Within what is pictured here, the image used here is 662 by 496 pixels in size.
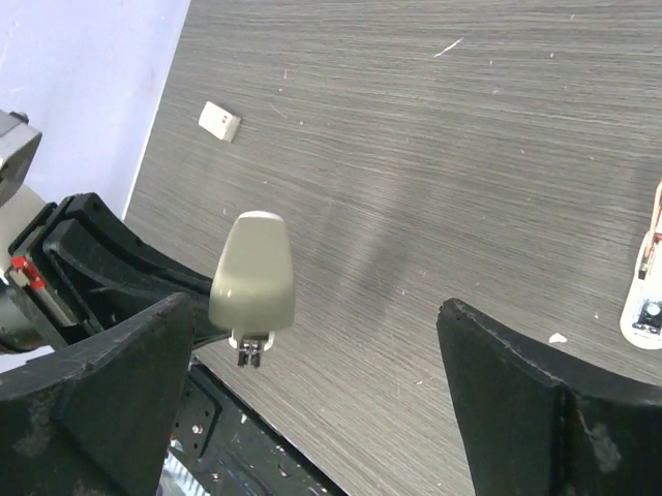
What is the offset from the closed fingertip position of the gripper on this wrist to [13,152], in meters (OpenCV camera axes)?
(-0.138, -0.063, 0.049)

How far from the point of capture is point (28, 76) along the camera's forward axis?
0.580m

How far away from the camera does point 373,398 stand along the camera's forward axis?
1.200ft

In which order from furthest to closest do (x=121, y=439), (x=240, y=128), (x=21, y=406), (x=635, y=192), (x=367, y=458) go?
(x=240, y=128) → (x=367, y=458) → (x=635, y=192) → (x=121, y=439) → (x=21, y=406)

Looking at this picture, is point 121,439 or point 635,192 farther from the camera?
point 635,192

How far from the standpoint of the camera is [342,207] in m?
0.411

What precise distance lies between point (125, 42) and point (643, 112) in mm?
654

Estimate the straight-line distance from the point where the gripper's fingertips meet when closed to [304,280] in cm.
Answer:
28.0

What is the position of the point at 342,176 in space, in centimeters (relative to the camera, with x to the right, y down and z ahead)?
(1.1, -6.6, 41.6)

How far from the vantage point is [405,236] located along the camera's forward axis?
0.368 meters

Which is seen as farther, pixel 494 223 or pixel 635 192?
pixel 494 223

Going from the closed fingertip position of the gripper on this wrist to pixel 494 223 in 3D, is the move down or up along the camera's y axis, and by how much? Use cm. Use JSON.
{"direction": "up", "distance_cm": 3.7}

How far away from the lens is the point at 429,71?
37.5 cm

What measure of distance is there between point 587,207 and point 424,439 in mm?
201

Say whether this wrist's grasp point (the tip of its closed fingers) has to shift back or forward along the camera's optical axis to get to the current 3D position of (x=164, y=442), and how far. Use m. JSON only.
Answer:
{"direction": "back", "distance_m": 0.027}

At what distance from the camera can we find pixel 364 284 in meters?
0.386

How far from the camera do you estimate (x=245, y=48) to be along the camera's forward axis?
1.744 feet

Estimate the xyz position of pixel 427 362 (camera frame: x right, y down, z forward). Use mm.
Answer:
(74, 87, 341)

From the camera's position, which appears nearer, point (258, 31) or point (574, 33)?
point (574, 33)

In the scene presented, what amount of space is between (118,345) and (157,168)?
22.47 inches

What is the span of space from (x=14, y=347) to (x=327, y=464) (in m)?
0.258

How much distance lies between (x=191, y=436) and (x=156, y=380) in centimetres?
41.9

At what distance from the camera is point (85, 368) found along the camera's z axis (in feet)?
0.274

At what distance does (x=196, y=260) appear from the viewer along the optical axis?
53.7cm

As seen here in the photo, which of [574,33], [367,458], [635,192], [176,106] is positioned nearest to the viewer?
[635,192]

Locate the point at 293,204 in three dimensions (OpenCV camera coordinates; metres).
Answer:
(-0.038, -0.044, 0.450)

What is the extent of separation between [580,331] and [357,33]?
324 millimetres
